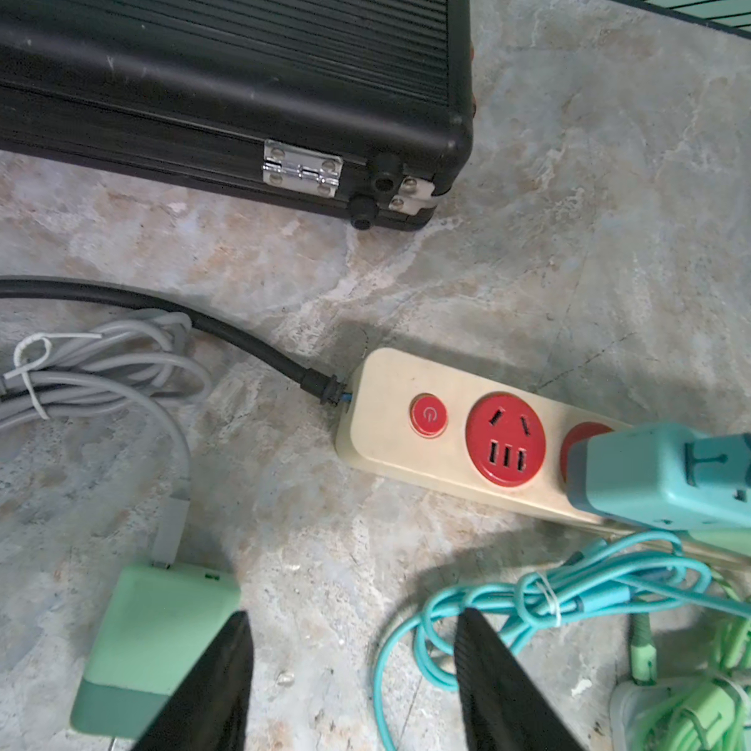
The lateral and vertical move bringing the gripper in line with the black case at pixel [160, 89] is 7 centimeters left and 11 centimeters up.
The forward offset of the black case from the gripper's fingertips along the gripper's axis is 12 centimeters.
